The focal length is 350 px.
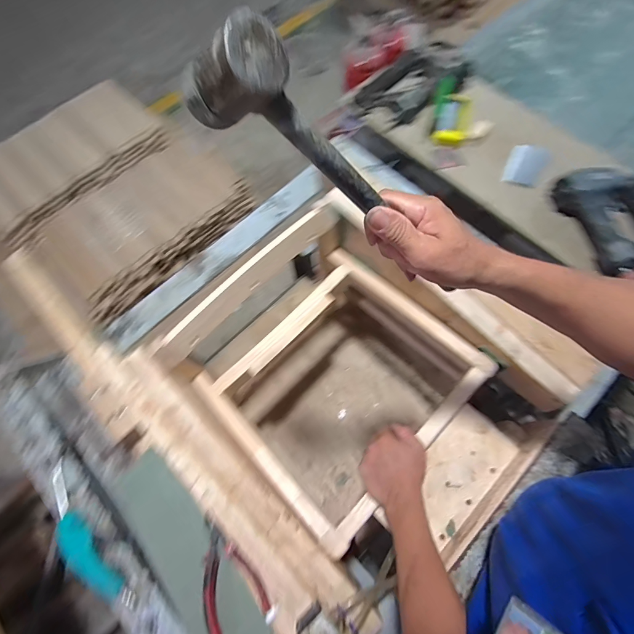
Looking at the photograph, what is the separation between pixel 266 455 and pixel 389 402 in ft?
1.711

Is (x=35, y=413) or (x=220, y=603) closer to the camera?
(x=220, y=603)

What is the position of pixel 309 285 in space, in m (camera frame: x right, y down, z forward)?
(-0.025, -0.108, 1.206)

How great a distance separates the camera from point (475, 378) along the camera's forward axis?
2.030 feet

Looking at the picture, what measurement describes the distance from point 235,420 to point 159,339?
0.679 feet

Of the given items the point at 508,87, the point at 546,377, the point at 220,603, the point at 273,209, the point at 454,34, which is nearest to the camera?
the point at 220,603

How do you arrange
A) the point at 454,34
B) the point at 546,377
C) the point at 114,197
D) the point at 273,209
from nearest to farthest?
the point at 546,377 < the point at 273,209 < the point at 114,197 < the point at 454,34

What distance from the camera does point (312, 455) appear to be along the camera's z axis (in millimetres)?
994

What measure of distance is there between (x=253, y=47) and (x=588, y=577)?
416 mm

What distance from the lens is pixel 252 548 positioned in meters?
0.494

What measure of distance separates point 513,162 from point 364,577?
949 mm

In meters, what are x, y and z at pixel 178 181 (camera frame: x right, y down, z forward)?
(-0.577, -0.562, 1.441)

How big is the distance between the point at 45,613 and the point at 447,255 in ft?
5.183

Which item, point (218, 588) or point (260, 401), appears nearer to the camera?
point (218, 588)

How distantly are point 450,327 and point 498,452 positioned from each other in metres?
0.232

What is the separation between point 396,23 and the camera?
1.300 metres

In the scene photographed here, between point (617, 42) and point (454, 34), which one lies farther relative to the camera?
point (454, 34)

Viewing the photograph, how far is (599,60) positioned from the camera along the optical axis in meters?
1.025

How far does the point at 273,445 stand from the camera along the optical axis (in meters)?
0.986

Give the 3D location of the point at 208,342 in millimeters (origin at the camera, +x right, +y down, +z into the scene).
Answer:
(-458, 108, 1460)

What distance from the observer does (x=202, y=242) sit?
1425 mm

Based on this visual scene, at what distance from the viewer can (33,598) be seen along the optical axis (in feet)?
3.523

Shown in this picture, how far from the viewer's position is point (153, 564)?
51.3 cm
